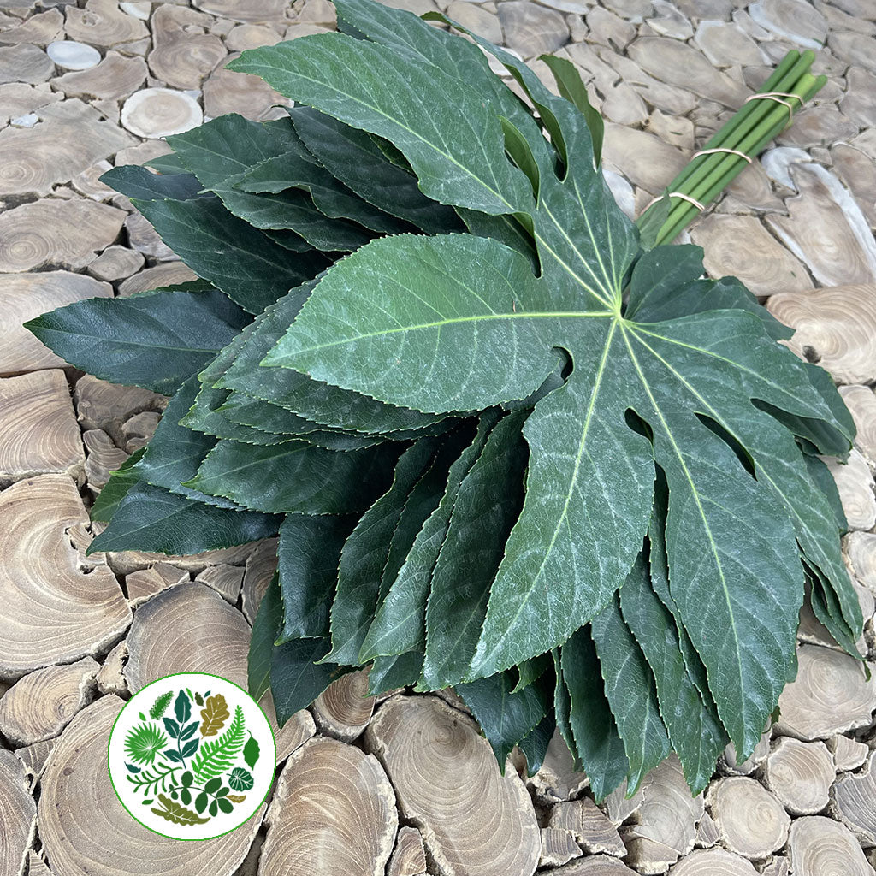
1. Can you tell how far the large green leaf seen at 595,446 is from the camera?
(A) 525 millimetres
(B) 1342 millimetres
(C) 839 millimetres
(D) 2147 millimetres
A
